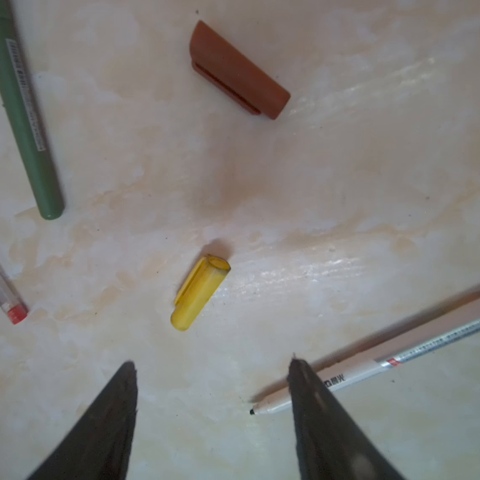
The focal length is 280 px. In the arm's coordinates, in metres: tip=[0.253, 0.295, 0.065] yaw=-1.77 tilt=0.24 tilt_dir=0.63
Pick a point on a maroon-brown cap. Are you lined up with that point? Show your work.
Maroon-brown cap: at (221, 63)
Going straight down, the gripper lands at: (230, 290)
Error right in the image ≈ -0.005 m
Error up in the image ≈ 0.097 m
Image right, in the arm's axes = (cos(yaw), sin(yaw)) = (cos(-1.77), sin(-1.77)) = (-0.198, -0.980)
Image up, in the arm's axes = (-sin(yaw), cos(yaw)) = (0.980, -0.198)
Move = error right · image right + error up · image up = -0.005 · (-0.198, -0.980) + 0.097 · (0.980, -0.198) = (0.096, -0.014) m
Target = tip + move = (0.253, 0.295) + (0.096, -0.014) = (0.349, 0.281) m
Distance to move = √(0.096² + (-0.014)²) = 0.097 m
Lined up (within 0.02 m)? 0.097 ≥ 0.02, so no
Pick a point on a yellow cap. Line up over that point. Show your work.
Yellow cap: at (210, 271)
Going straight down, the gripper lands at: (230, 290)
Error right in the image ≈ -0.009 m
Error up in the image ≈ 0.014 m
Image right, in the arm's axes = (cos(yaw), sin(yaw)) = (cos(-1.77), sin(-1.77)) = (-0.198, -0.980)
Image up, in the arm's axes = (-sin(yaw), cos(yaw)) = (0.980, -0.198)
Move = error right · image right + error up · image up = -0.009 · (-0.198, -0.980) + 0.014 · (0.980, -0.198) = (0.016, 0.006) m
Target = tip + move = (0.253, 0.295) + (0.016, 0.006) = (0.269, 0.301) m
Distance to move = √(0.016² + 0.006²) = 0.017 m
Lined up before the move (within 0.02 m)? 0.017 < 0.02, so yes
